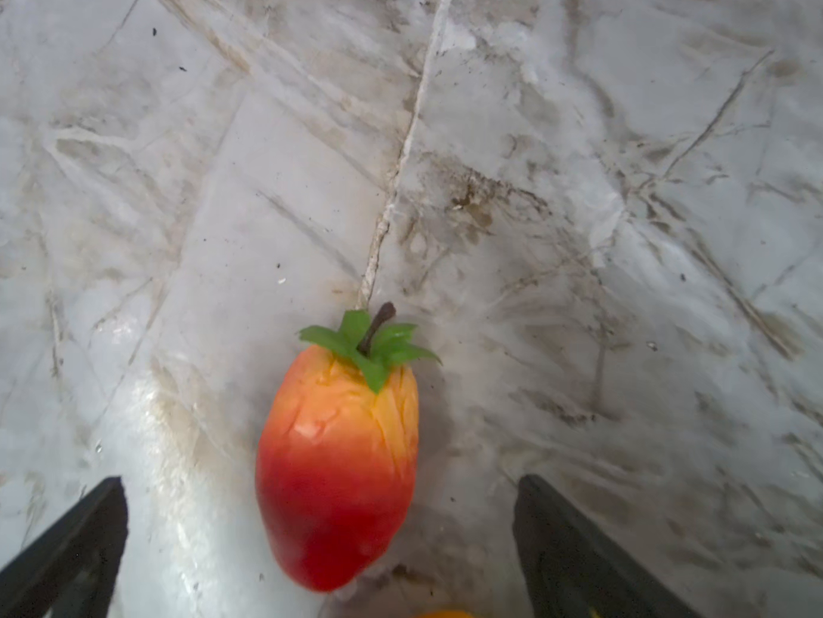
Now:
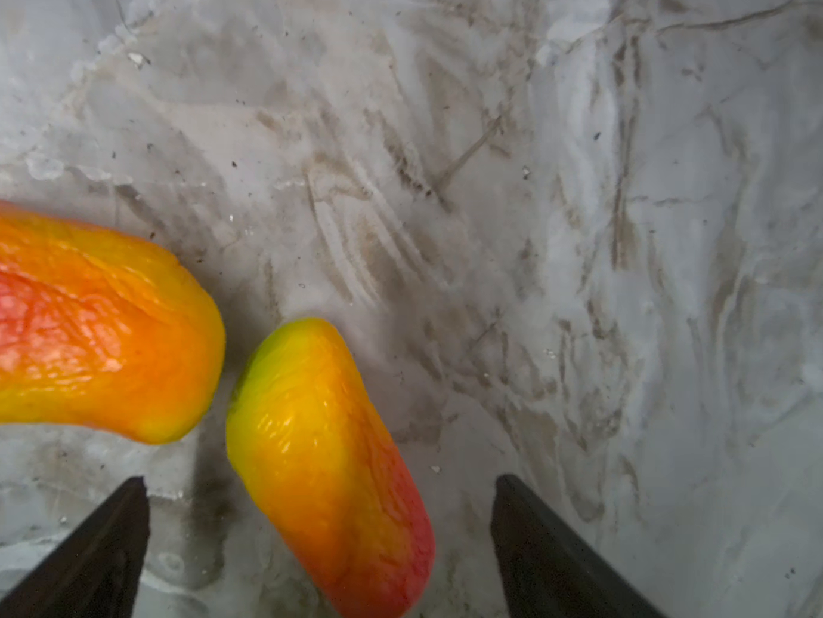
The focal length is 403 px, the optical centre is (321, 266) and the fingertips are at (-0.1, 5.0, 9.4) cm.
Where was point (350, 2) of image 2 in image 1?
[456, 336]
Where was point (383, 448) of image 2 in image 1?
out of view
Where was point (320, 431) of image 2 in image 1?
out of view
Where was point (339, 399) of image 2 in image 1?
out of view
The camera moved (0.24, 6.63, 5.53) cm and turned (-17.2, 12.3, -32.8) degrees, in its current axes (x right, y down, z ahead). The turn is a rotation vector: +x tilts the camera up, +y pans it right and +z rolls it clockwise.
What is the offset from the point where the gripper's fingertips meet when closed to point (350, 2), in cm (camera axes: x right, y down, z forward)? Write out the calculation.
Same point in image 1: (456, 336)
Lens distortion: small
With the camera's turn undone = (456, 336) rotated by (17.2, -12.3, 32.8) degrees = (344, 254)
Parallax in y = 254 - 2 = 252 px
Pixels from centre = 254 - 266 = -12 px
Depth = (focal length · move down - pixels from centre · move ahead) / parallax = (403 · 6.63 - (-12) · 5.53) / 252 = (2671.89 - (-66.36)) / 252 = 2738.25 / 252 = 10.9 cm
Right of the camera ≈ 0.8 cm
Down from the camera ≈ -6.7 cm
From the fingertips = (right, down, depth) - fingertips = (0.8, -6.7, 10.9) - (-0.1, 5.0, 9.4) = (0.9, -11.7, 1.5) cm
Between the fingers? no
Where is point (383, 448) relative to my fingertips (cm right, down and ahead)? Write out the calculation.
Same point in image 1: out of view, so can't triangulate
Depth ≈ 10.6 cm
Right of the camera ≈ 1.6 cm
Down from the camera ≈ 4.5 cm
From the fingertips = (right, down, depth) - fingertips = (1.6, 4.5, 10.6) - (-0.1, 5.0, 9.4) = (1.7, -0.5, 1.2) cm
Between the fingers? maybe
